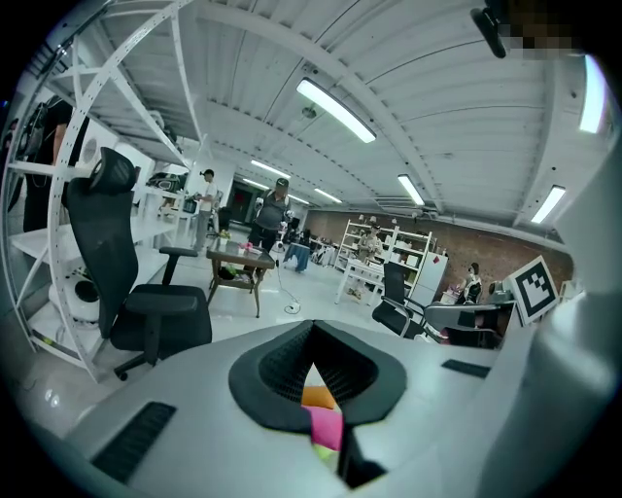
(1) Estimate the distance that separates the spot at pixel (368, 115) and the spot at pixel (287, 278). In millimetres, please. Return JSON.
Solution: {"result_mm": 3156}
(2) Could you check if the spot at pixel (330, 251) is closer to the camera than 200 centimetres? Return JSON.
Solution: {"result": false}
